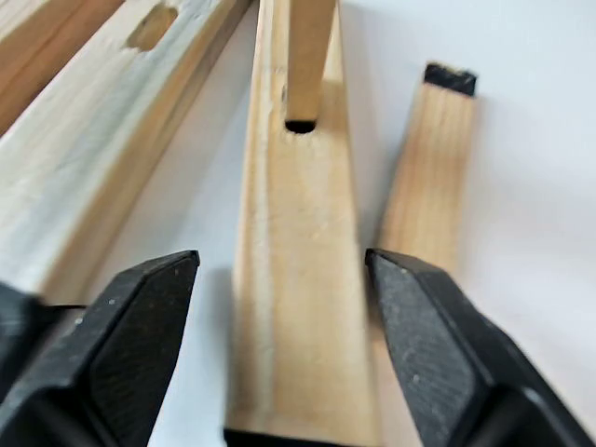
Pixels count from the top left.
Q1. camera to point (357, 349) distance pls
(in inches) Tell me briefly.
A1. Roughly 3.1 inches from the viewpoint.

Q2. Say how far point (357, 349) is from point (308, 366). (in inches) Tell me briefly.
A2. My estimate is 0.6 inches.

Q3. Camera distance of point (308, 366) (inches)? Tell me briefly.
A3. Point (308, 366) sits about 3.0 inches away.

Q4. Which one is closer to the lens, point (358, 315) or point (405, 240), in this image? Tell me briefly.
A4. The closer one is point (358, 315).

